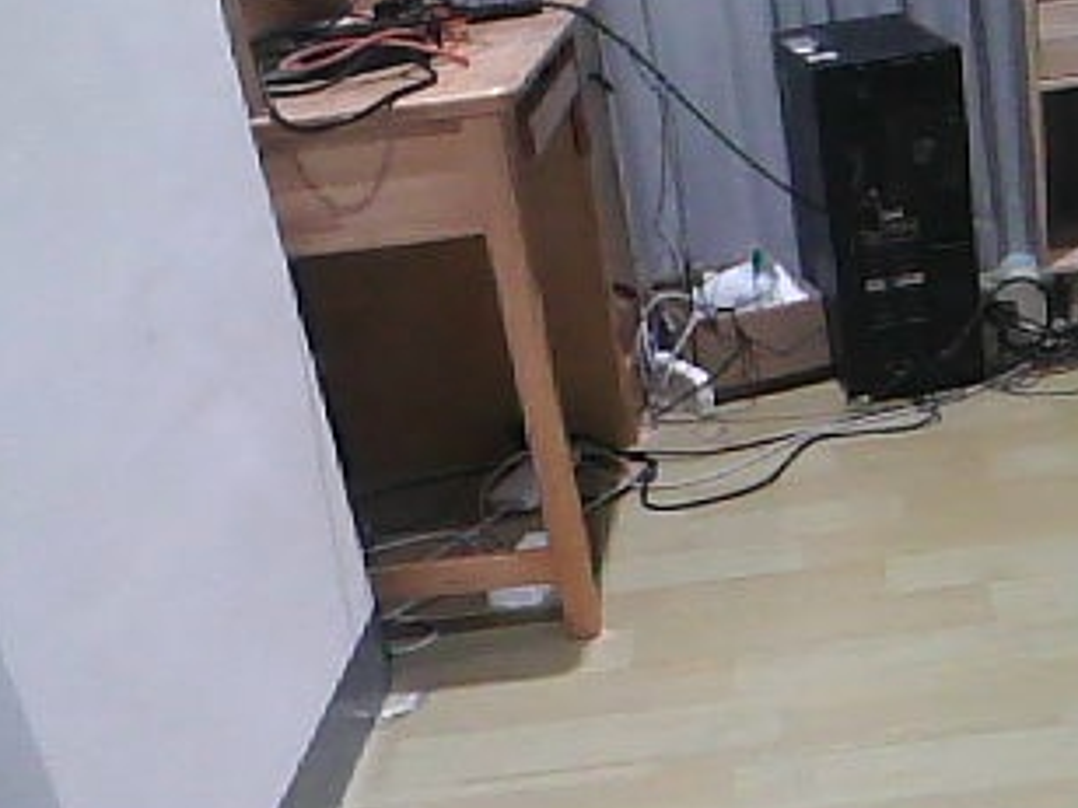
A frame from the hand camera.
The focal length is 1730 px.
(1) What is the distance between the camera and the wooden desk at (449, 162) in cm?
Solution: Depth: 210 centimetres.
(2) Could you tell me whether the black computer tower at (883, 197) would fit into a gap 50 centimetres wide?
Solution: yes
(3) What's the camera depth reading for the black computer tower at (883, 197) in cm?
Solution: Somewhere near 294 centimetres.
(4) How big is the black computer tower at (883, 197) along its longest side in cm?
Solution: 68 centimetres.
